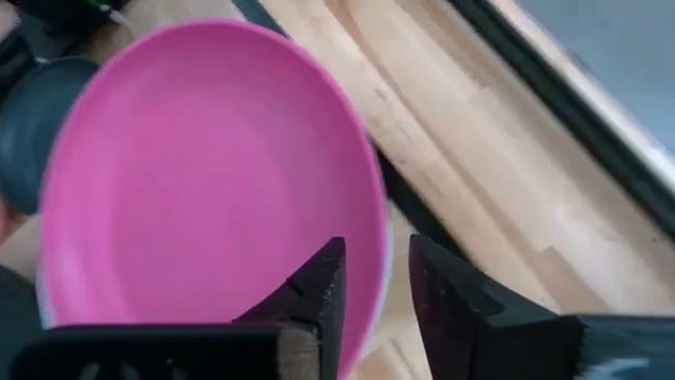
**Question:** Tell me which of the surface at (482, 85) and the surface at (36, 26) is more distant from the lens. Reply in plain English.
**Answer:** The surface at (36, 26), by depth.

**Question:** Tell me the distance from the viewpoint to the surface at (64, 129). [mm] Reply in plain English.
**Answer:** The depth is 196 mm.

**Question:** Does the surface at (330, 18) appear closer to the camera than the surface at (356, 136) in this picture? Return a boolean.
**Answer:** False

